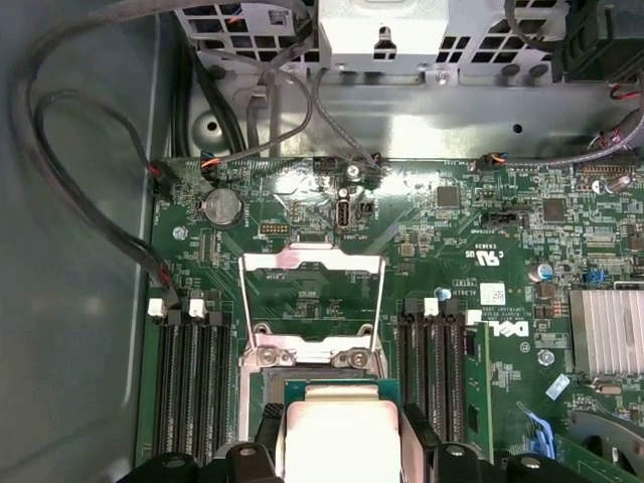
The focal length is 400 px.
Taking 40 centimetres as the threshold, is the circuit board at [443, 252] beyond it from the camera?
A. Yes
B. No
B
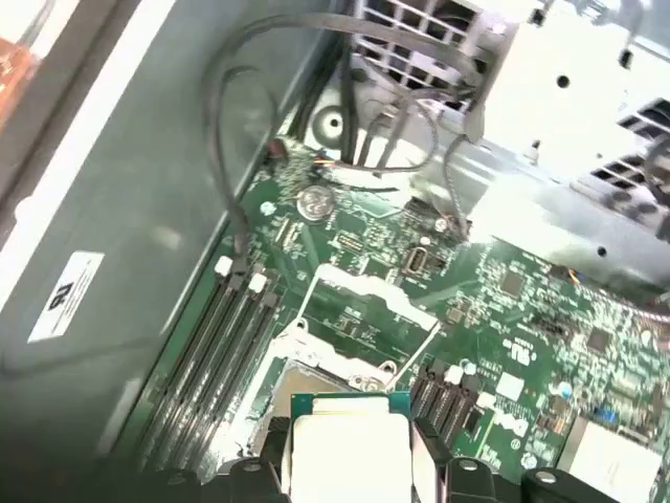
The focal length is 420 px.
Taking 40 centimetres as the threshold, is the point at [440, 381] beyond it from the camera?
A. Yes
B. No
B
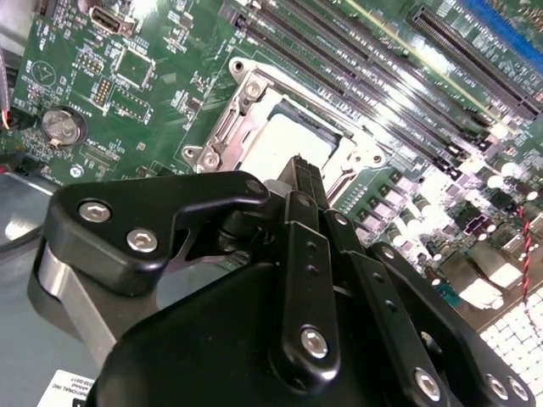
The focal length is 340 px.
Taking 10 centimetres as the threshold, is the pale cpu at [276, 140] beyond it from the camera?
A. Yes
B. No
A
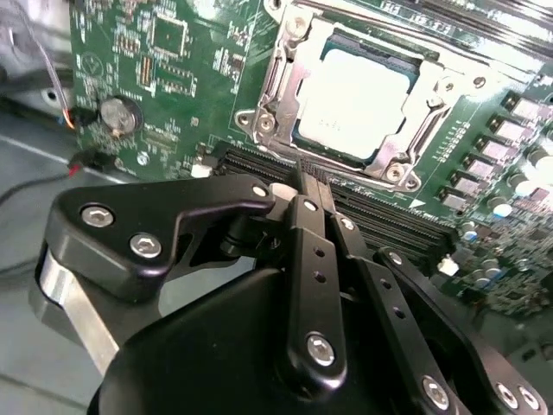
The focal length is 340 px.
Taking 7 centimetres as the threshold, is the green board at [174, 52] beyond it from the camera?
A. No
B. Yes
B
